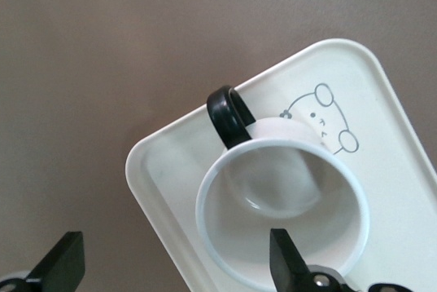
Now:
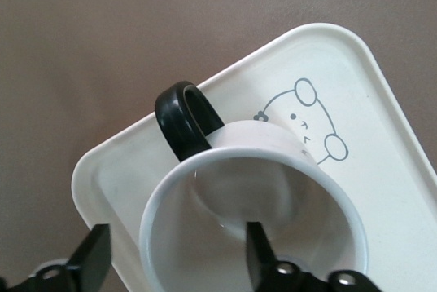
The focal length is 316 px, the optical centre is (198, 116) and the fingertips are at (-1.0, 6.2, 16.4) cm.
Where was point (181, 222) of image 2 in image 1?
[220, 198]
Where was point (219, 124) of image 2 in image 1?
[251, 120]
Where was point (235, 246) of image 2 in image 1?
[262, 220]
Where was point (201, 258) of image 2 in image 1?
[236, 227]
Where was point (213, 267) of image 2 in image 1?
[247, 236]
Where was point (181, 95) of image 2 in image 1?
[228, 96]
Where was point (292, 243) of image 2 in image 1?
[310, 219]
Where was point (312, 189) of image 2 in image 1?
[328, 175]
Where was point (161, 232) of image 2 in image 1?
[209, 209]
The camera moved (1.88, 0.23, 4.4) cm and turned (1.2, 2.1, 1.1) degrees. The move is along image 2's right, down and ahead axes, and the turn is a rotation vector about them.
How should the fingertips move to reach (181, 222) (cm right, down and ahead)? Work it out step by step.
In image 1: (220, 198)
Lens distortion: small
Without the rotation = (220, 198) rotated by (-1.2, -2.1, -1.1) degrees = (210, 205)
Parallax in x = 210 - 181 = 29 px
Pixels from centre = 210 - 198 = 12 px
Depth = (focal length · move right - pixels from centre · move ahead) / parallax = (316 · 1.88 - 12 · 4.4) / 29 = (594.08 - 52.8) / 29 = 541.28 / 29 = 18.7 cm
Right of the camera = (x - centre x) · depth / focal length = (181 - 198) · 18.7 / 316 = -1.0 cm
Down from the camera = (y - centre y) · depth / focal length = (222 - 116) · 18.7 / 316 = 6.3 cm
Offset = (right, down, depth) - fingertips = (-1.0, 6.3, 18.7) - (-1.0, 6.2, 16.4) = (0.0, 0.1, 2.3) cm
Would the fingertips close on that exact spot? no
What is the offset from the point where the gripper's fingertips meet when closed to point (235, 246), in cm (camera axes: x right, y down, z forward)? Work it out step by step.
In image 1: (262, 220)
Lens distortion: small
Without the rotation = (262, 220) rotated by (-1.2, -2.1, -1.1) degrees = (252, 226)
Parallax in y = 226 - 246 = -20 px
Pixels from centre = 226 - 116 = 110 px
Depth = (focal length · move down - pixels from centre · move ahead) / parallax = (316 · 0.23 - 110 · 4.4) / (-20) = (72.68 - 484) / (-20) = -411.32 / (-20) = 20.6 cm
Right of the camera = (x - centre x) · depth / focal length = (235 - 198) · 20.6 / 316 = 2.4 cm
Down from the camera = (y - centre y) · depth / focal length = (246 - 116) · 20.6 / 316 = 8.5 cm
Offset = (right, down, depth) - fingertips = (2.4, 8.5, 20.6) - (-1.0, 6.2, 16.4) = (3.4, 2.3, 4.2) cm
Would the fingertips close on that exact spot? no
